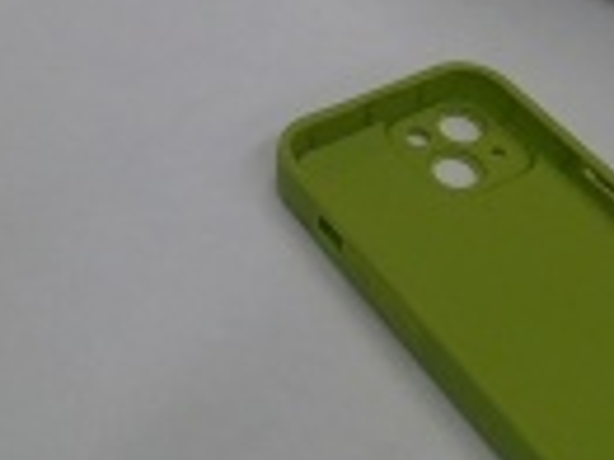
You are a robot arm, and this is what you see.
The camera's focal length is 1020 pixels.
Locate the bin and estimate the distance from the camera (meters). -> I can't tell, because I don't see any bin.
